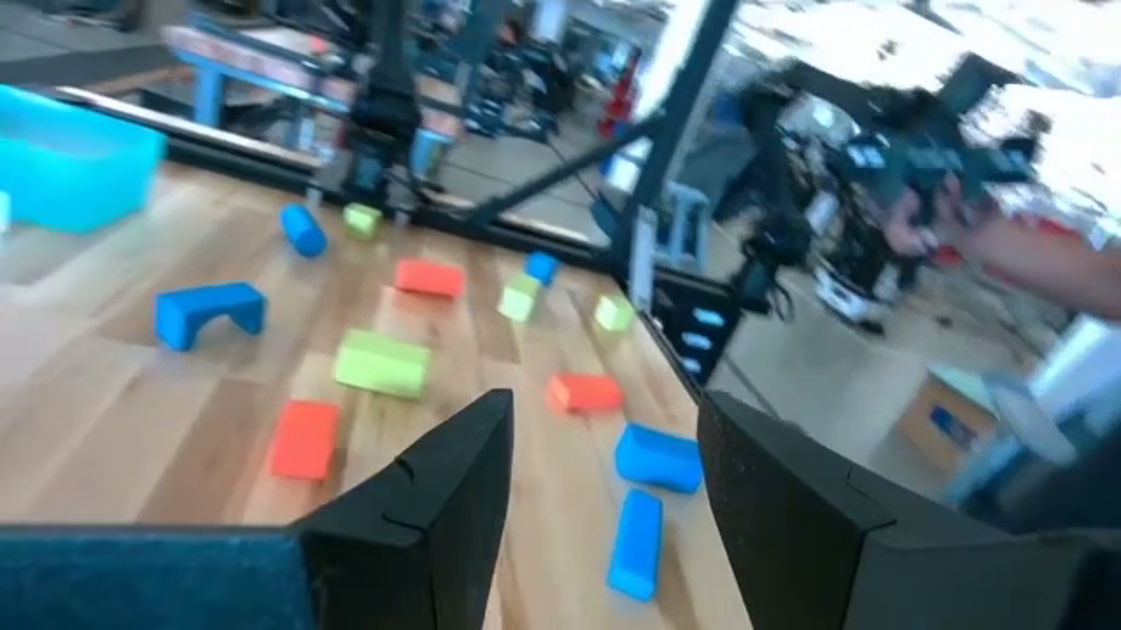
Using the red block at pixel (582,392) as the baseline, is the red-orange block at pixel (302,438) farther from the camera or closer to it?

closer

Looking at the picture, would you say the red-orange block at pixel (302,438) is left or right of the red block at pixel (582,392)?

left

Considering only the vertical axis of the image, is the teal bin at pixel (67,181) down or up from the red-orange block at pixel (302,438)?

up

Seen from the wrist camera, is moving the red block at pixel (582,392) toward the yellow-green block at pixel (379,361) a move to the right or to the left?

left

